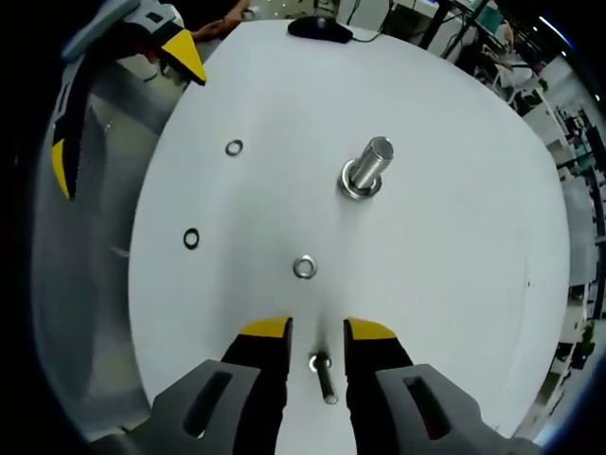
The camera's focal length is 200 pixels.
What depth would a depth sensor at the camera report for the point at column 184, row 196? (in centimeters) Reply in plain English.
In camera coordinates, the point at column 184, row 196 has a depth of 16.5 centimetres.
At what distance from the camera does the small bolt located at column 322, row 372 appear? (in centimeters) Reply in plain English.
The estimated depth of the small bolt located at column 322, row 372 from the camera is 13.3 centimetres.
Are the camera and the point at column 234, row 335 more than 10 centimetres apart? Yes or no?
Yes.
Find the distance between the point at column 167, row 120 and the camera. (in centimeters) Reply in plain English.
In this image, the depth of the point at column 167, row 120 is roughly 18.4 centimetres.
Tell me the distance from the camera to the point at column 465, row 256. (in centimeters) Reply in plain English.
Relative to the camera, the point at column 465, row 256 sits at a depth of 17.6 centimetres.
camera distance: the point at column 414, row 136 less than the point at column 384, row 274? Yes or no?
No.
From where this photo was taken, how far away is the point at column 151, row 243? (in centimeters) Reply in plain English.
The camera depth at the point at column 151, row 243 is 15.5 centimetres.
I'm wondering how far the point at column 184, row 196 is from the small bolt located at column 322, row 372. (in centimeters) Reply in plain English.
Measured in 3D, the distance from the small bolt located at column 322, row 372 to the point at column 184, row 196 is 19.9 centimetres.
